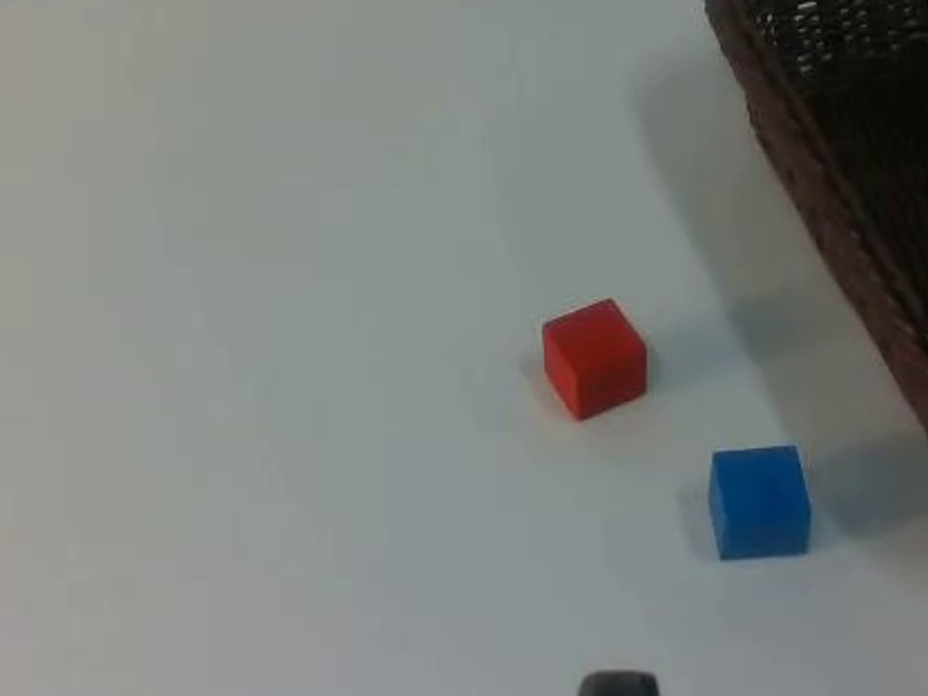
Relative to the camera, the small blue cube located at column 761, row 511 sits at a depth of 450 mm.
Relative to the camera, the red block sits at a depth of 498 mm.
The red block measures 37 mm across.
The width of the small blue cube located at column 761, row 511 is 32 mm.
